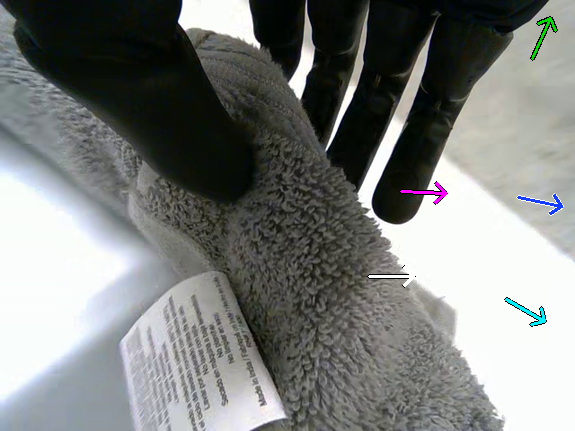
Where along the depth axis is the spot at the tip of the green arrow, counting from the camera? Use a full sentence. The spot at the tip of the green arrow appears at a camera distance of 508 mm.
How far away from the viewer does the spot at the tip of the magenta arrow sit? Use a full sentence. The distance between the lens and the spot at the tip of the magenta arrow is 543 mm.
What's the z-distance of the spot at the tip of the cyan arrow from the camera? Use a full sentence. The photo places the spot at the tip of the cyan arrow at a depth of 442 mm.
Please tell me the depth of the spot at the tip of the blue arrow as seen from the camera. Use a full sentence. In this image, the depth of the spot at the tip of the blue arrow is roughly 574 mm.
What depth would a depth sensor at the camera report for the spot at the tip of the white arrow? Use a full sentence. The camera depth at the spot at the tip of the white arrow is 399 mm.
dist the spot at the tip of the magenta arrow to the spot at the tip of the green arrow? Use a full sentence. The straight-line distance between the spot at the tip of the magenta arrow and the spot at the tip of the green arrow is 289 mm.
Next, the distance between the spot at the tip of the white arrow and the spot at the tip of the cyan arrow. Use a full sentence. The straight-line distance between the spot at the tip of the white arrow and the spot at the tip of the cyan arrow is 199 mm.
